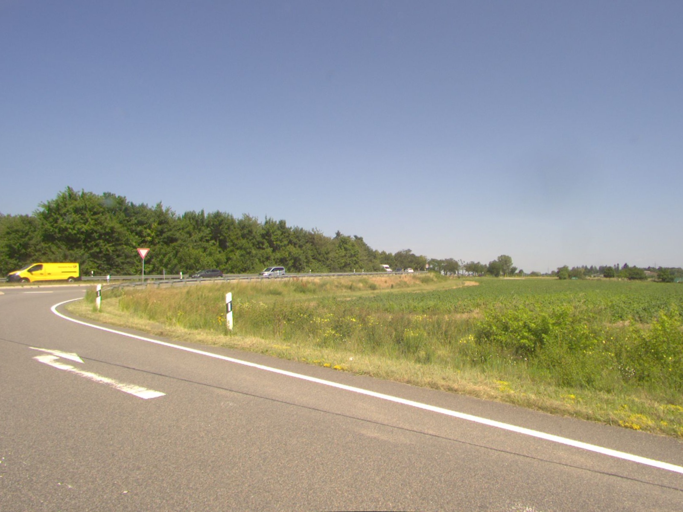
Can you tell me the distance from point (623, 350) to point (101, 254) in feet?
178

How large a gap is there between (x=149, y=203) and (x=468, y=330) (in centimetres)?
5678

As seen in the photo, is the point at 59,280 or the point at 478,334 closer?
the point at 478,334

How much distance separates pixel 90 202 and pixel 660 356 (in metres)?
55.6

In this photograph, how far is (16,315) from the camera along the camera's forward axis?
14469mm

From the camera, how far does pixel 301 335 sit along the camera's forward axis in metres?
10.6

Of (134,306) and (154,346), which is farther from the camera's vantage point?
(134,306)

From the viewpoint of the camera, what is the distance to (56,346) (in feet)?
27.9

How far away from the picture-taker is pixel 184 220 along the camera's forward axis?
2526 inches

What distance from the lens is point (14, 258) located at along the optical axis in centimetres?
4770

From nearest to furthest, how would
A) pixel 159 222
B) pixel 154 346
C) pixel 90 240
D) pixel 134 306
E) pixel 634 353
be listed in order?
pixel 634 353
pixel 154 346
pixel 134 306
pixel 90 240
pixel 159 222

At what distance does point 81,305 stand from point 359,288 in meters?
45.5

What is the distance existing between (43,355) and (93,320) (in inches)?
262

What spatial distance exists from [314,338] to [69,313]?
33.8 ft

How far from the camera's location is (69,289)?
31.1 metres

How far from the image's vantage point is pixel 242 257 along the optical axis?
6614 cm

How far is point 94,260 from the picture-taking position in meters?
50.6

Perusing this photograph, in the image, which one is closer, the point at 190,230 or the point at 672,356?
the point at 672,356

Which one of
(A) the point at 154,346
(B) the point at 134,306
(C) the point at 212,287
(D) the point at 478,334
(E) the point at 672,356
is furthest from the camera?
(C) the point at 212,287

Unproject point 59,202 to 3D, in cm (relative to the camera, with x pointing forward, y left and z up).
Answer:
(4883, 3120, 569)

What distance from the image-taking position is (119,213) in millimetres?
53283

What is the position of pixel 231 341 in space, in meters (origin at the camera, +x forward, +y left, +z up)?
(9.06, 2.32, -1.75)

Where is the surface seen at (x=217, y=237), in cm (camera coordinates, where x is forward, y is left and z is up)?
(7191, 2074, 304)
